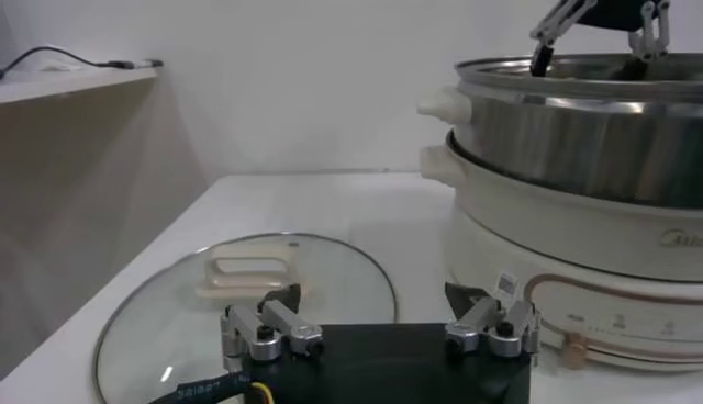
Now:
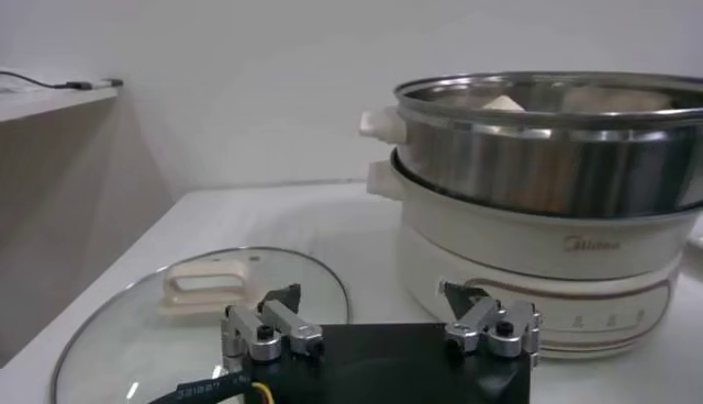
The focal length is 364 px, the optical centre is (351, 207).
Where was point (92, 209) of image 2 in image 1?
[128, 190]
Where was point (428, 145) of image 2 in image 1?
[500, 124]
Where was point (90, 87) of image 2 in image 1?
[132, 66]
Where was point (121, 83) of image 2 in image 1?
[161, 64]
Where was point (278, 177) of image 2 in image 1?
[313, 164]
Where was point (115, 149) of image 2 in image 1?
[153, 131]
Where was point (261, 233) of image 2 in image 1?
[298, 219]
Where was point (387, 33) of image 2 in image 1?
[435, 15]
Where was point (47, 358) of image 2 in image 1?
[88, 334]
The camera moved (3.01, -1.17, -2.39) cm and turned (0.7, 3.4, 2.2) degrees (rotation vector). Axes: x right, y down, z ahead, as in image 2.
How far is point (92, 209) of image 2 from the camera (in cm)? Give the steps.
Match in image 1: (128, 190)
Lens distortion: small
Without the rotation = (128, 190) rotated by (-0.7, -3.4, -2.2) degrees = (97, 203)
Disparity in y = 203 - 209 = -6 px, too small to triangulate
Depth by eye ≈ 80.6 cm
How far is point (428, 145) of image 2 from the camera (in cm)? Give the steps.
Match in image 1: (500, 124)
Lens distortion: small
Without the rotation = (500, 124) rotated by (-0.7, -3.4, -2.2) degrees = (472, 125)
Disparity in x = 472 - 428 = 44 px
Pixels from centre = 472 - 351 = 121 px
Depth = (focal length · move right - pixels from centre · move ahead) / disparity = (364 · 3.01 - 121 · (-2.39)) / 44 = (1095.64 - (-289.19)) / 44 = 1384.83 / 44 = 31.5 cm
